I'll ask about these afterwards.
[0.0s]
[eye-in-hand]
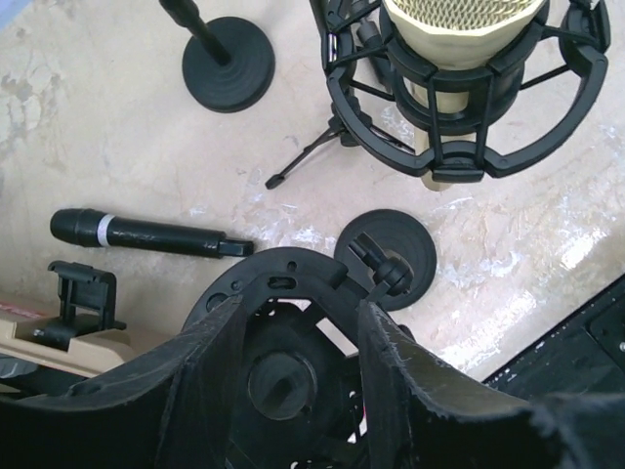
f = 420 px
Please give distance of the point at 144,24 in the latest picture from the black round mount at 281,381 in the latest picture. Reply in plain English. Just about 49.7 cm.
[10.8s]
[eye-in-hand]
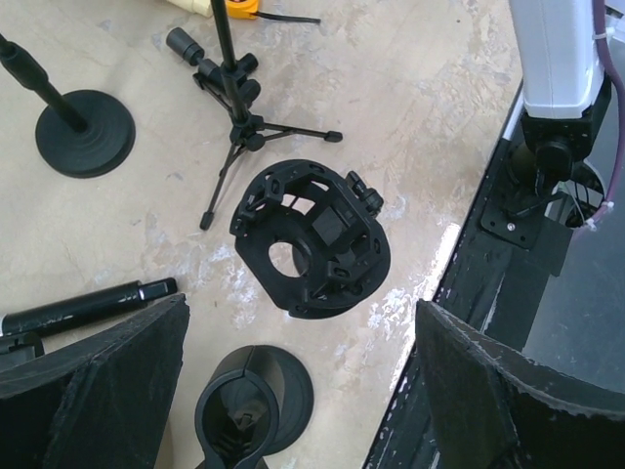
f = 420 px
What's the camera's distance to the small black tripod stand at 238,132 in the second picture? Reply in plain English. Depth: 44.9 cm.
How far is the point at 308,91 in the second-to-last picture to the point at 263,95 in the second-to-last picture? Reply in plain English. 5.3 cm
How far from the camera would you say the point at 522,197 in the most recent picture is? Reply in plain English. It's 49.5 cm away.
